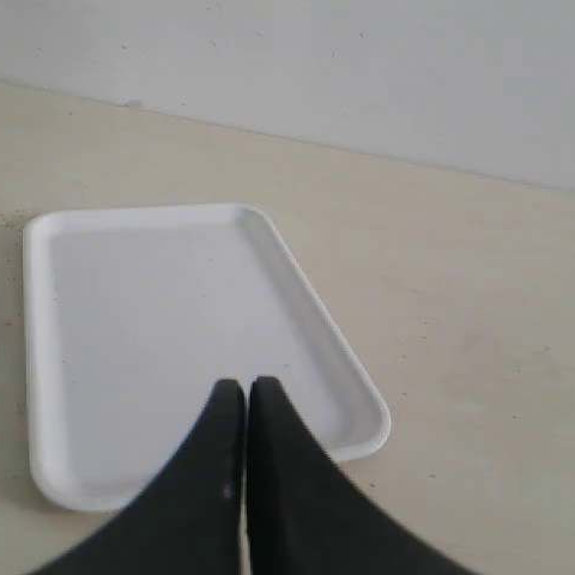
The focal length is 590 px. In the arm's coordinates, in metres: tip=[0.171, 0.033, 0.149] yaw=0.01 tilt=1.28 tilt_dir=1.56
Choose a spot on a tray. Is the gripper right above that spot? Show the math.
Tray: pixel (171, 312)
Going straight down, the gripper lands: below the image
Offset right in the image ≈ -0.035 m
Offset up in the image ≈ 0.229 m
Image right, in the arm's axes = (cos(yaw), sin(yaw)) = (cos(0.01), sin(0.01)) = (1.000, 0.010)
Image up, in the arm's axes = (-sin(yaw), cos(yaw)) = (-0.010, 1.000)
Move = offset right × image right + offset up × image up = -0.035 × (1.000, 0.010) + 0.229 × (-0.010, 1.000) = (-0.037, 0.229) m
New position = tip + move = (0.171, 0.033) + (-0.037, 0.229) = (0.134, 0.262) m
Length of the move = √((-0.037)² + 0.229²) = 0.232 m
Lined up (within 0.02 m)? 0.232 ≥ 0.02, so no
